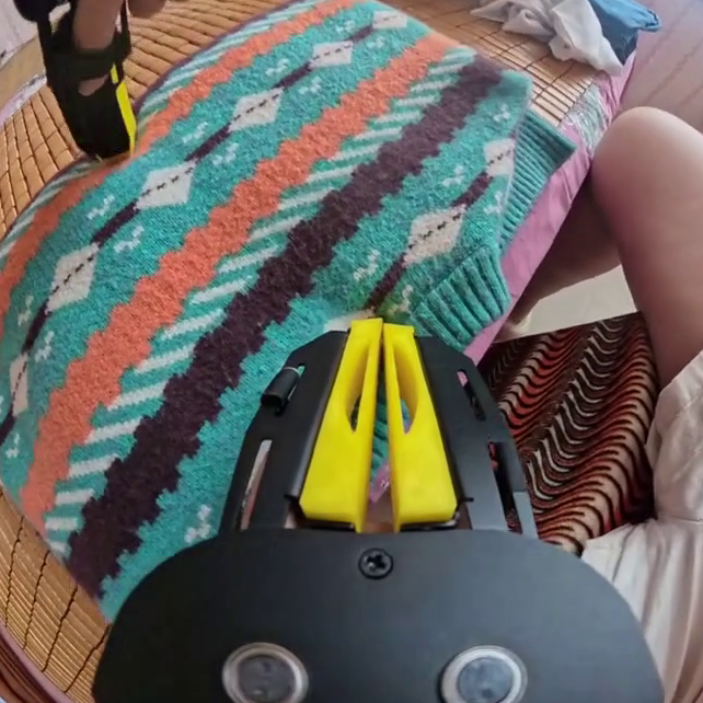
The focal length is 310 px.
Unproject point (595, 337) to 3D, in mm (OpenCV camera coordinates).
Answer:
(270, -10, 277)

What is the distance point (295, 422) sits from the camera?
0.083 metres

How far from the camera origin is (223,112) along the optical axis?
6.79 inches

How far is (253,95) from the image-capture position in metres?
0.175

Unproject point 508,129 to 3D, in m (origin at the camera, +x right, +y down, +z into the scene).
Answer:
(0.124, -0.178, 0.188)

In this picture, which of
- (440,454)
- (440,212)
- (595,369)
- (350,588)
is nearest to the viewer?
(350,588)

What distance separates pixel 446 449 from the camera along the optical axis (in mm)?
75

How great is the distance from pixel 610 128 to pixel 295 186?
1.477 feet

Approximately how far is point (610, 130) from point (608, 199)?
5.07 inches

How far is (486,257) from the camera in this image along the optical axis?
0.169 m

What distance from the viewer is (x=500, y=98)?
18.7cm

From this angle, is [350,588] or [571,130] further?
[571,130]

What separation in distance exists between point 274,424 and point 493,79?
0.309 metres

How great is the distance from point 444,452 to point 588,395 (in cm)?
26.8

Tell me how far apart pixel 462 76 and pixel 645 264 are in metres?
0.255

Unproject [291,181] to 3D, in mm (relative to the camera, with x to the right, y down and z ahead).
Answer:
(-41, -108, 180)

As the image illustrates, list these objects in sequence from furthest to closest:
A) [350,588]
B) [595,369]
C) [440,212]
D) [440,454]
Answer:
[595,369] → [440,212] → [440,454] → [350,588]

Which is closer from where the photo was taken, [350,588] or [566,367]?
[350,588]

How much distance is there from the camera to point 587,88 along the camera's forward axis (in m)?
0.276

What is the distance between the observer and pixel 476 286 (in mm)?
169

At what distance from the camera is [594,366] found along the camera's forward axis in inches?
10.17

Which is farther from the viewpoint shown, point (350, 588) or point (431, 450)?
point (431, 450)

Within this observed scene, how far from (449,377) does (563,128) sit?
1.267ft
